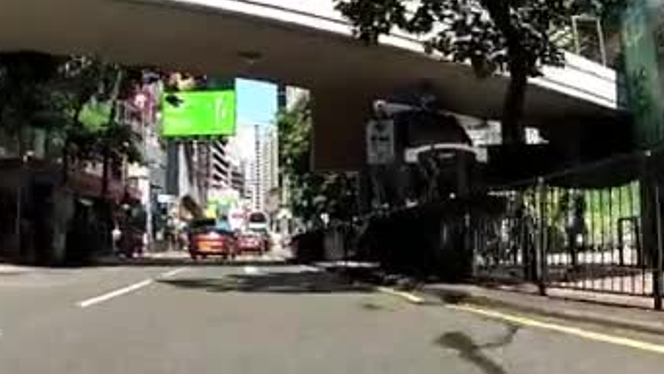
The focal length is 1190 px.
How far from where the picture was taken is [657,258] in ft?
37.7

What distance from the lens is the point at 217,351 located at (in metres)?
8.65

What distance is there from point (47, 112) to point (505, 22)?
23.0m

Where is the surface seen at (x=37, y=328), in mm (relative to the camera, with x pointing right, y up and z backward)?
(-2571, -1235, -10367)

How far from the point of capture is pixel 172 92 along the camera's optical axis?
48032 millimetres

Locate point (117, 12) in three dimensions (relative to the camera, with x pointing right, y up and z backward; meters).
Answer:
(-5.11, 4.16, -28.28)

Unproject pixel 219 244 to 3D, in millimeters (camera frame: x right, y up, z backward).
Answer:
(-5319, -2703, -55994)

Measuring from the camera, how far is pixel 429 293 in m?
16.5

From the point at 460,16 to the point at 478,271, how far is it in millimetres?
4430

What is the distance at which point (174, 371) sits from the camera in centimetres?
755

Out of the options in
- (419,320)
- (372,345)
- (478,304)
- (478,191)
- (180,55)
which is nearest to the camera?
(372,345)

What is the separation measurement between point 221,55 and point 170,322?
22.1m

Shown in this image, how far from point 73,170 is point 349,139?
17502mm

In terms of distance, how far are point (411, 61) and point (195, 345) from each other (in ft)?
78.7

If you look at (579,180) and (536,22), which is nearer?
(579,180)

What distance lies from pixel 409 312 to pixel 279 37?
1808 centimetres

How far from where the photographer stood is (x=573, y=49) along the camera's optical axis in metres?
35.1

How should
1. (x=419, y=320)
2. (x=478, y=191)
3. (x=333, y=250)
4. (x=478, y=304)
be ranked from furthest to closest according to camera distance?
1. (x=333, y=250)
2. (x=478, y=191)
3. (x=478, y=304)
4. (x=419, y=320)

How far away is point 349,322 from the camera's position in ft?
37.5

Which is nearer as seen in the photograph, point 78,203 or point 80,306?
point 80,306

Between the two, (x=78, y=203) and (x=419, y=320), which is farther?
(x=78, y=203)

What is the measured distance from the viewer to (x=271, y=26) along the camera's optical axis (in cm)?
2880

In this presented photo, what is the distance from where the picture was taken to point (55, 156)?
145ft
